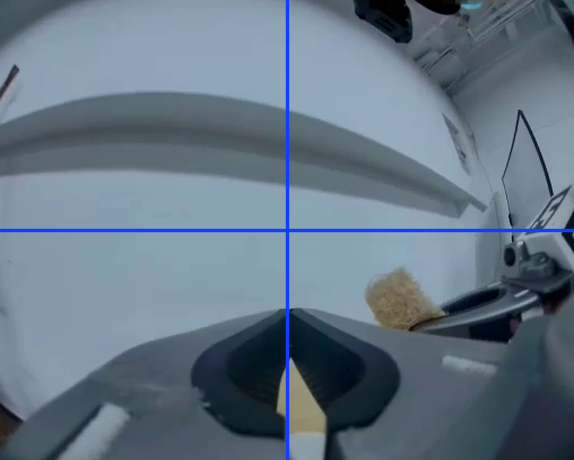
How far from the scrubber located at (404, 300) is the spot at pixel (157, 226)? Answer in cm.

50.6

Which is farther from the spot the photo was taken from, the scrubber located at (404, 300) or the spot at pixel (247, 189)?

spot at pixel (247, 189)

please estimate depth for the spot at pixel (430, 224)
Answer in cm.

77.9

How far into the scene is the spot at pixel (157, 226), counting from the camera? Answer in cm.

37.8

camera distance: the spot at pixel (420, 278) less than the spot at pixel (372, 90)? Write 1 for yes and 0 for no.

0

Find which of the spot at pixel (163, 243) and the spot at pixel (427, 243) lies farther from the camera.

spot at pixel (427, 243)

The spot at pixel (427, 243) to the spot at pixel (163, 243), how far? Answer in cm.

111.2

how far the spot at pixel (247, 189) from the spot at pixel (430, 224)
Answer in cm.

95.0

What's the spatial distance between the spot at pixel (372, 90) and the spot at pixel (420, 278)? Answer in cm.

88.0

